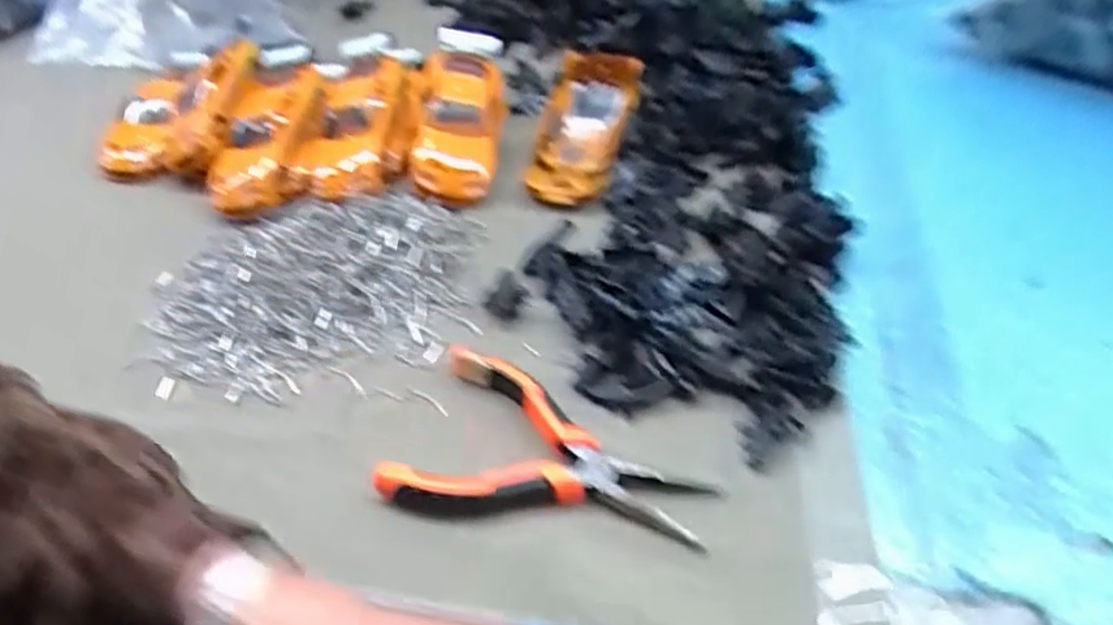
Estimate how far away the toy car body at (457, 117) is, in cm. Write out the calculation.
Edges: (475, 32), (447, 204)
Physical size across the line of sight ≈ 12.3 cm
Size in pixels = √((475 − 447)² + (204 − 32)²) = 174 px
Focal length ≈ 790 px
Distance from the camera = focal length × physical size / size in pixels = 790 × 12.3 / 174 = 55.8 cm
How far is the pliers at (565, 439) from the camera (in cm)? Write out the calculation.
Edges: (373, 467), (706, 548)
Physical size across the line of sight ≈ 16.5 cm
Size in pixels = √((706 − 373)² + (548 − 467)²) = 343 px
Distance from the camera = focal length × physical size / size in pixels = 790 × 16.5 / 343 = 38.0 cm
